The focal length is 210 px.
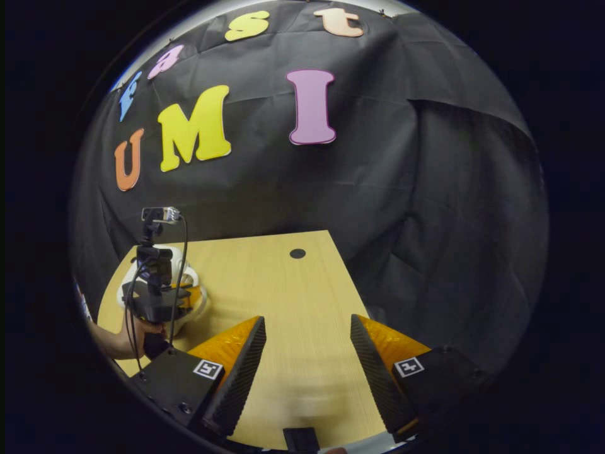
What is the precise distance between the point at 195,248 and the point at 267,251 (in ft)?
1.073

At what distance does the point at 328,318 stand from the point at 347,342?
9.7 cm

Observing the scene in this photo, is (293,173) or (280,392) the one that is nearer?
(280,392)

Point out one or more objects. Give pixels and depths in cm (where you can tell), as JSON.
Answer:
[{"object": "suitcase", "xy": [188, 277]}, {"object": "table", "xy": [295, 328], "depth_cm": 46.2}]

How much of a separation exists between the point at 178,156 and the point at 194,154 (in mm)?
73

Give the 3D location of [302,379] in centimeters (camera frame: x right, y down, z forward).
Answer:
(-0.3, 36.0, 32.0)

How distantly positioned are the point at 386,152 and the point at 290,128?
40.0cm

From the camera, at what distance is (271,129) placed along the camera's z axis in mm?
660

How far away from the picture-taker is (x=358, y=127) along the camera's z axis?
698 mm

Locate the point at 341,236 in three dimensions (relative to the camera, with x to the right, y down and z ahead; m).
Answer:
(0.179, 0.047, 0.927)

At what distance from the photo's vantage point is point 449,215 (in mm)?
682

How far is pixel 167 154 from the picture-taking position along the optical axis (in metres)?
0.649

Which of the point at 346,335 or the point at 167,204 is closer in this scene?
the point at 346,335

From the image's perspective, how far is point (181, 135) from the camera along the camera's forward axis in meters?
0.619

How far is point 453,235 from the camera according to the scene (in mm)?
673

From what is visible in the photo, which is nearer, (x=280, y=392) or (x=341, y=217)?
(x=280, y=392)

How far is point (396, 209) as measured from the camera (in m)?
0.900

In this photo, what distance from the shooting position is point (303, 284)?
2.008 ft
